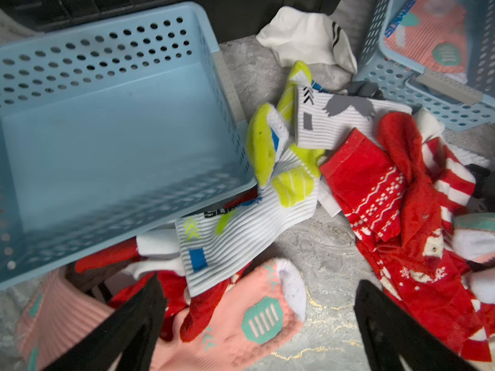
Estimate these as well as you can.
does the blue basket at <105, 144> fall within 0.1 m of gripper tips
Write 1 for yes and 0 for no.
0

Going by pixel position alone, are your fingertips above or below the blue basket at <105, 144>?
below

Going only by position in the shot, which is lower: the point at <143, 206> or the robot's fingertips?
the robot's fingertips

